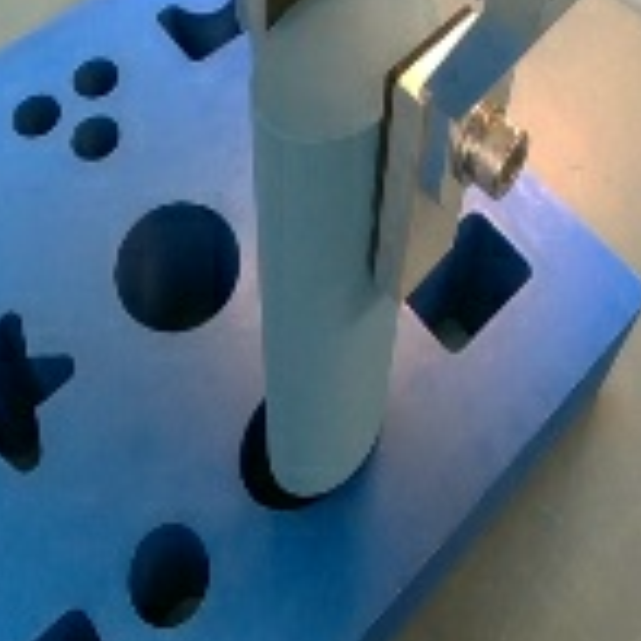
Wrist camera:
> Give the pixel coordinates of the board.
(23, 577)
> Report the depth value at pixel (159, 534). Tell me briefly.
Close to 20 centimetres.
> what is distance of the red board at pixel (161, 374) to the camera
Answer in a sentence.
The camera can't see the red board from here.
